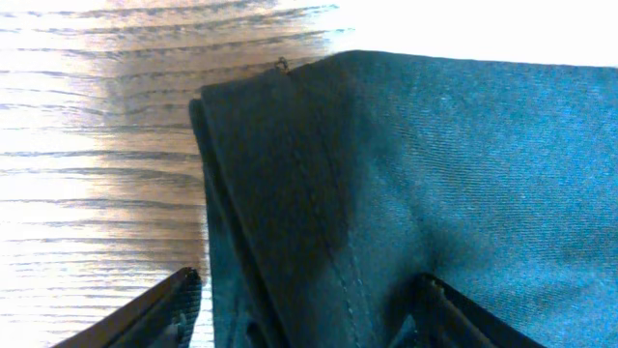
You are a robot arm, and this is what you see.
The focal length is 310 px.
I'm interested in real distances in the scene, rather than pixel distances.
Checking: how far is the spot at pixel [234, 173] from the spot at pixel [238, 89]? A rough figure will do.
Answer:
2cm.
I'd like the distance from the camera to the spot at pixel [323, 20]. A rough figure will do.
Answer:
8cm.
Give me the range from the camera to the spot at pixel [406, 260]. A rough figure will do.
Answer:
9cm.
